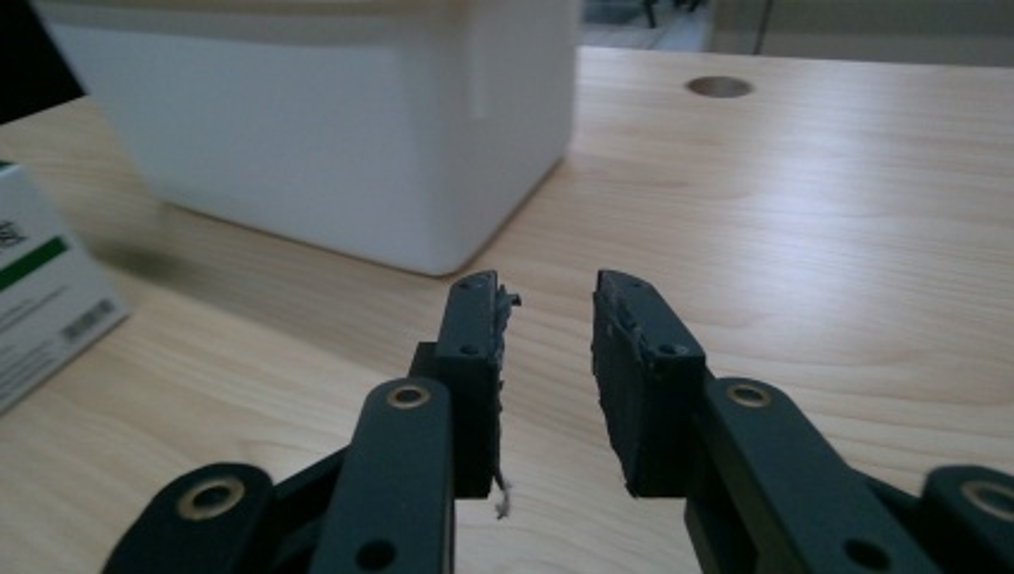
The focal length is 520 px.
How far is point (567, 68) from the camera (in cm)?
27.9
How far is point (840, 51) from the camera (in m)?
1.237
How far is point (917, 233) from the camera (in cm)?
23.9
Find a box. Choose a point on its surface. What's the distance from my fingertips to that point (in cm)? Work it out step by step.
Where the fingertips would meet: at (547, 317), depth ≈ 11.2 cm
Box: at (324, 123), depth ≈ 20.1 cm
Ahead = object depth - fingertip depth = 20.1 - 11.2 = 8.9 cm
Right of the fingertips ≈ -7.9 cm
Down from the fingertips ≈ -7.0 cm
Total distance = √(ahead² + right² + down²) = √(8.9² + (-7.9)² + (-7.0)²) = 13.8 cm
